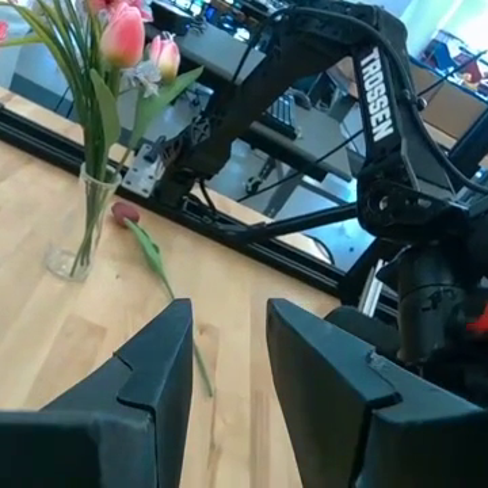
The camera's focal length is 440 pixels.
In the gripper's own frame, the long green leaf at pixel (107, 103)'s up/down displacement from the approach line is 4 cm up.
The distance from the fingertips to the pink tulip bud at pixel (122, 41) is 28 cm.
The forward distance from the fingertips along the approach axis to the long green leaf at pixel (107, 103) is 30 cm.
The left/right displacement of the long green leaf at pixel (107, 103) relative to the tool tip is 8 cm to the left.
